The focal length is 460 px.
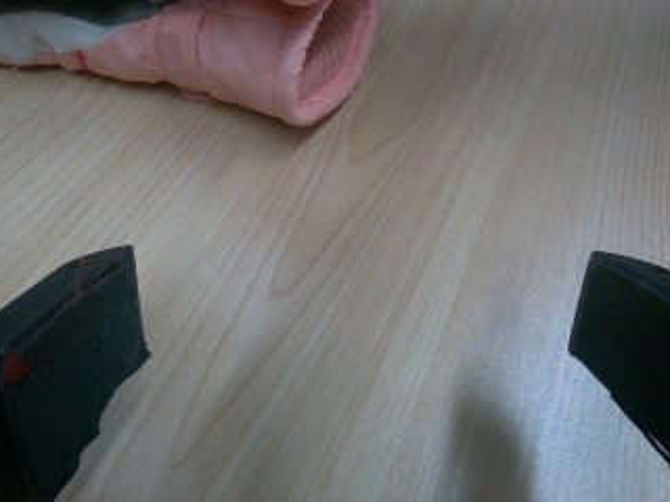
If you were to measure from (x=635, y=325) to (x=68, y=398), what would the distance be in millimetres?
90

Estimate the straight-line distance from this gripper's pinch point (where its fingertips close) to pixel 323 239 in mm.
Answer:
32

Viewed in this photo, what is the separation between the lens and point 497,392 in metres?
0.117

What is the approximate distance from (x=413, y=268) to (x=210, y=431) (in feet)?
0.236

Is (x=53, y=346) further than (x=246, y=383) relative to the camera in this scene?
No

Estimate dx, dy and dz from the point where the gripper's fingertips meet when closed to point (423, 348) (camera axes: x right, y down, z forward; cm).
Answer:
(1.9, 1.9, 0.9)

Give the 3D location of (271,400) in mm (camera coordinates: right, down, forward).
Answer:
(-16, 38, 115)

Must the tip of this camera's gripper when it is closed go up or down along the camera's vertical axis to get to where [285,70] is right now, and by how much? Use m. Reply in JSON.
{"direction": "up", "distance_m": 0.063}

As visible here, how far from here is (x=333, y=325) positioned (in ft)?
0.415

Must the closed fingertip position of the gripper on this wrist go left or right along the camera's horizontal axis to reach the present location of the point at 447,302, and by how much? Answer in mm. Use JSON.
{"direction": "right", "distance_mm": 27}

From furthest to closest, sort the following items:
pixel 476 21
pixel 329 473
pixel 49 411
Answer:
pixel 476 21
pixel 329 473
pixel 49 411

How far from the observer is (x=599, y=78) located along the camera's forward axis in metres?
0.186

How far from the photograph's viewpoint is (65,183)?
156mm

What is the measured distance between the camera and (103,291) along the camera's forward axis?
74 mm

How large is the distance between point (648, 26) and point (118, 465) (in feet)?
0.859

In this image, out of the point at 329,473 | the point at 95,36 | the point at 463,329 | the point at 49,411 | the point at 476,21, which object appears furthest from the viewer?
the point at 476,21

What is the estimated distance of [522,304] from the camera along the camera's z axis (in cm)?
13.0

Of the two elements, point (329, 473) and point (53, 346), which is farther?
point (329, 473)

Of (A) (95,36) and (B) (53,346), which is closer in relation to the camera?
(B) (53,346)

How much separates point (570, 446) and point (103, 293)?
0.108 meters

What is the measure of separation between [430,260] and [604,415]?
0.058m

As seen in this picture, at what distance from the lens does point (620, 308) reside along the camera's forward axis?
0.080 meters

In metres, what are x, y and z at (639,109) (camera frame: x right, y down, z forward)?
(0.114, -0.053, 0.175)

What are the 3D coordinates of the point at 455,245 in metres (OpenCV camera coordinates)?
(0.037, -0.002, 0.141)

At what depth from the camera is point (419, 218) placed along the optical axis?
147 millimetres

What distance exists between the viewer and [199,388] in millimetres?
117

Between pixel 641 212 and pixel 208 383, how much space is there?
0.142m
